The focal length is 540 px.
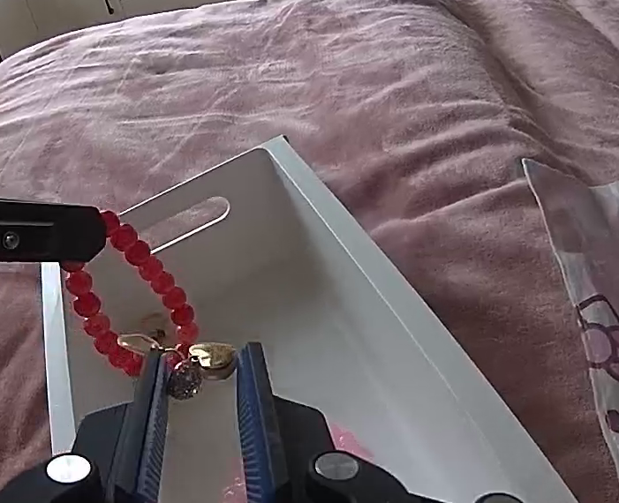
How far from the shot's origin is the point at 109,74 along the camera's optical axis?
2.330ft

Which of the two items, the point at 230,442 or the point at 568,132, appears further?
the point at 568,132

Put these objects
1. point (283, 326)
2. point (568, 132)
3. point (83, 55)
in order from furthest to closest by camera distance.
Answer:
point (83, 55)
point (568, 132)
point (283, 326)

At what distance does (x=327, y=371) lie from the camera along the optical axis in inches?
13.51

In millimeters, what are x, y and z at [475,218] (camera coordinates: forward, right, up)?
(368, 117, 22)

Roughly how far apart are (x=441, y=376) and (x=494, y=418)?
2.9cm

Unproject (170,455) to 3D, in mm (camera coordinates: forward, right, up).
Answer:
(317, -83, -130)

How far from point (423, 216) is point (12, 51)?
1689 millimetres

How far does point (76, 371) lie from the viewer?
26.7cm

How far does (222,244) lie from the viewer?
392 millimetres

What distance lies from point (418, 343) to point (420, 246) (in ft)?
0.511

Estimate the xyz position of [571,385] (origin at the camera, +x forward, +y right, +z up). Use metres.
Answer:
(0.271, 0.148, -0.074)

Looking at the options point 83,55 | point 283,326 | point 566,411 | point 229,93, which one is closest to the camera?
point 566,411

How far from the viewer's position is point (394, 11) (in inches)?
24.55

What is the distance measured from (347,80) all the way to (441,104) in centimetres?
12.3

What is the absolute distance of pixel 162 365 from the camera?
0.382ft

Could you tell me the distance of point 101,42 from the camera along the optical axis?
0.796 meters

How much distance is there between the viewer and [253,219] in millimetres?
389

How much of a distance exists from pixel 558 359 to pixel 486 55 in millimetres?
377

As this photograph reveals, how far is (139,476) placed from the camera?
7.6cm

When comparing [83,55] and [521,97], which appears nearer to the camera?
[521,97]

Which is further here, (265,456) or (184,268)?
(184,268)

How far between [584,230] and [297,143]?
0.910 feet
